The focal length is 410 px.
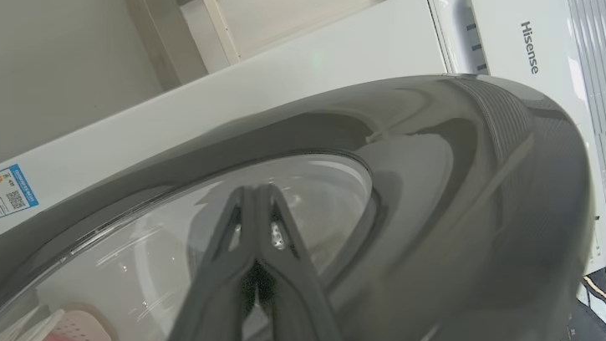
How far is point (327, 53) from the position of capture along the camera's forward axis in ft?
1.17

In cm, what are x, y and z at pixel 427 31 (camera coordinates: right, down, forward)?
(10.0, -11.2, 33.5)

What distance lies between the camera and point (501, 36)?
1.067ft

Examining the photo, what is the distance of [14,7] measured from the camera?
2.183 feet

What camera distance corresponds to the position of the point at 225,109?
1.276 feet

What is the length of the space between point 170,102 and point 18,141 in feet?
1.36

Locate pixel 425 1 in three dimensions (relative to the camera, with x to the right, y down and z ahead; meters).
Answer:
(0.096, -0.134, 0.327)

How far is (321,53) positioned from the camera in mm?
358

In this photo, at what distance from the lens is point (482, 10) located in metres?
0.32

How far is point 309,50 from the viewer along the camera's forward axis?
0.36 m

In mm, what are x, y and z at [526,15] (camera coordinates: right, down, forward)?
(168, -118, 320)

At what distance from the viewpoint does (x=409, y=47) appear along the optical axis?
0.34 m

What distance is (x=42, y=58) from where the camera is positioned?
2.340 feet
